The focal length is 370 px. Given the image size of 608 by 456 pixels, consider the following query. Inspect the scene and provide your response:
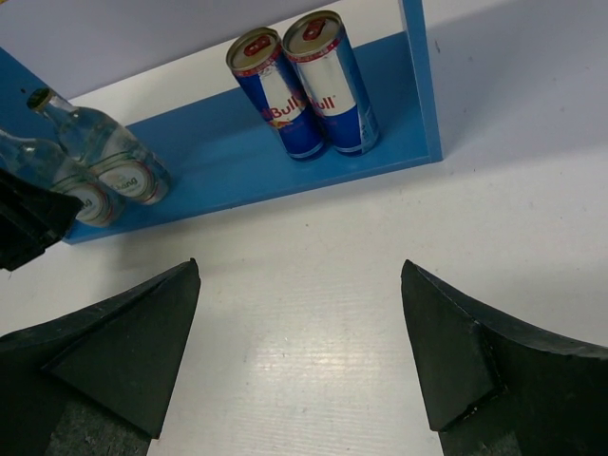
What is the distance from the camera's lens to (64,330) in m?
0.080

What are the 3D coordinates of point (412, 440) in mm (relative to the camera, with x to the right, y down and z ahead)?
(73, 156, 270)

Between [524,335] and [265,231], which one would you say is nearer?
[524,335]

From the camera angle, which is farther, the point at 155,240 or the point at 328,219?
the point at 155,240

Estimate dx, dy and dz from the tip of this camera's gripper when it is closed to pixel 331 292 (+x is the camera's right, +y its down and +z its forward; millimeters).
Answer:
(23, 42, 197)

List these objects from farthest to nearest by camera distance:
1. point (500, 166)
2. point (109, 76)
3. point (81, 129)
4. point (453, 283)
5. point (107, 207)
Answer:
point (109, 76) → point (107, 207) → point (81, 129) → point (500, 166) → point (453, 283)

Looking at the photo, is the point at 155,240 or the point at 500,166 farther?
the point at 155,240

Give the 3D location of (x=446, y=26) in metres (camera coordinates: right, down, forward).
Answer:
(0.162, -0.240, 0.445)

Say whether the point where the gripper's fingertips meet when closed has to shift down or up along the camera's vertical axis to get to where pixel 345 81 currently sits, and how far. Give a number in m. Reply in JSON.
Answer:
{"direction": "up", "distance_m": 0.139}

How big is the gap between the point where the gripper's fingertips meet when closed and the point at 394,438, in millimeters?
199

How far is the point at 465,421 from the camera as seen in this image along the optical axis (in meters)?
0.086

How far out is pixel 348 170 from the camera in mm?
388

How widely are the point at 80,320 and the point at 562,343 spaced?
0.343 feet

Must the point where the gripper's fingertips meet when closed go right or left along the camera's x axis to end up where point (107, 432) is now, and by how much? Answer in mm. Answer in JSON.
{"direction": "left", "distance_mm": 42}

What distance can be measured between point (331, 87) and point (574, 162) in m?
0.217

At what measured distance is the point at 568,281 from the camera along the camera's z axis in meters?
0.279

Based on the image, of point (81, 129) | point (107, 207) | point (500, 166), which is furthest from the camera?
point (107, 207)

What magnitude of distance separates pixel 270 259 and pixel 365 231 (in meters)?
0.102

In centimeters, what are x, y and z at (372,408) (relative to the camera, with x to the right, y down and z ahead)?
(4.7, 14.1, 28.9)

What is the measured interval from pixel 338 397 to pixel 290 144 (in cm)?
24.1

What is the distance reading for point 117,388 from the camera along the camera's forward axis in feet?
0.294

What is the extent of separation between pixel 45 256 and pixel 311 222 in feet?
1.341

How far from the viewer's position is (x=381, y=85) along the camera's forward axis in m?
0.428

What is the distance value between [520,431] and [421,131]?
1.129ft

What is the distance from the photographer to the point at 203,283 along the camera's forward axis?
40.4 centimetres

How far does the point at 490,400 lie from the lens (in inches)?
2.90

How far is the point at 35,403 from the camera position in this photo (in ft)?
0.211
